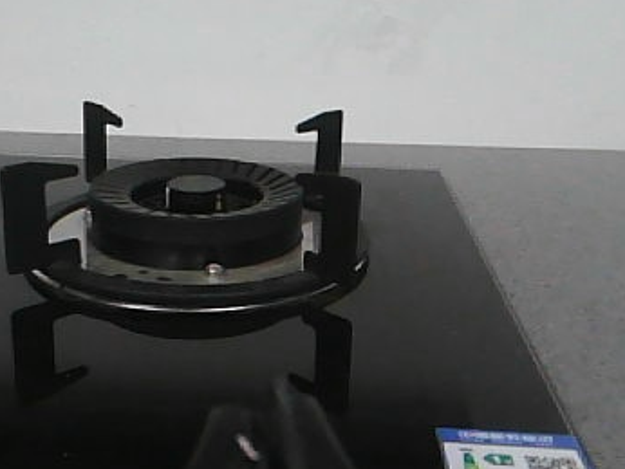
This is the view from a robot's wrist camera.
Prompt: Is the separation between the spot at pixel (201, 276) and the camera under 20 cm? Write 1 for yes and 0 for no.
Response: 0

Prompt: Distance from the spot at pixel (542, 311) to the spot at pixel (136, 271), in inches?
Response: That's roughly 7 in.

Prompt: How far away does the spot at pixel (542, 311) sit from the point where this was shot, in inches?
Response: That's 17 in.

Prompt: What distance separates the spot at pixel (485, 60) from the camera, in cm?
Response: 70 cm from the camera.

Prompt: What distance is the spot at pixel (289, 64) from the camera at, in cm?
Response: 71 cm from the camera.

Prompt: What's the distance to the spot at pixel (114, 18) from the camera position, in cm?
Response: It's 70 cm away.

